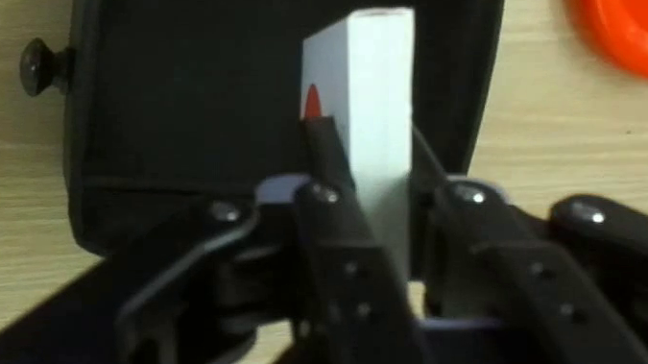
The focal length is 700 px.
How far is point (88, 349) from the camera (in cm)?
8.9
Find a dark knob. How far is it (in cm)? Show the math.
Pixel: (45, 64)
Edge pixels: (40, 93), (47, 46)
Span in pixels = √((47 − 40)² + (93 − 46)²) = 48 px
Physical span ≈ 1.9 cm
Depth = focal length × physical span / span in pixels = 700 × 1.9 / 48 = 27.7 cm
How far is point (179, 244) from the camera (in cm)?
11.1
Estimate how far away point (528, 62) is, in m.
0.383
